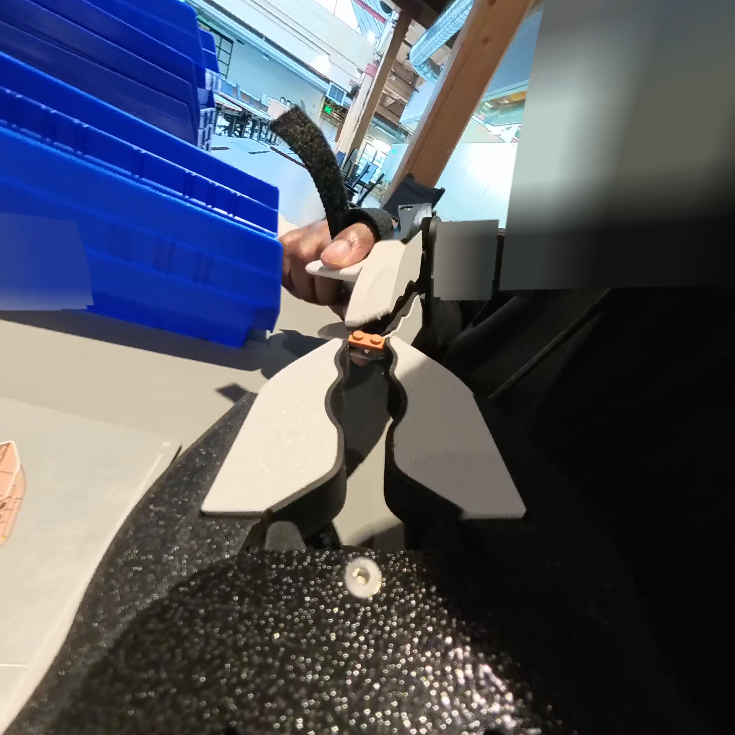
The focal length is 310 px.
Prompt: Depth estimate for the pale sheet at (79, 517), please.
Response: About 0.128 metres.

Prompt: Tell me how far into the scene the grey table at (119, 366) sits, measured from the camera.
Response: About 0.198 metres.

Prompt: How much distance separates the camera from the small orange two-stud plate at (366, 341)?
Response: About 0.132 metres.

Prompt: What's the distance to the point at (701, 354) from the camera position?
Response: About 0.179 metres.

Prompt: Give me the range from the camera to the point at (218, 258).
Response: About 0.211 metres.

